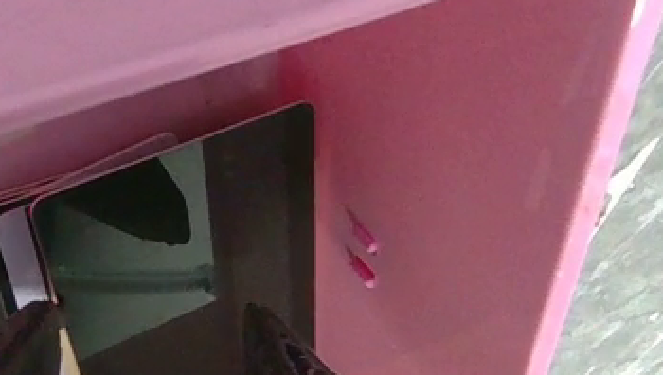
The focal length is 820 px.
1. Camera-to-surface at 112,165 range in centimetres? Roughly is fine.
15
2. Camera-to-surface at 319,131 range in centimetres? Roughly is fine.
16
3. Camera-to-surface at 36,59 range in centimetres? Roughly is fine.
7
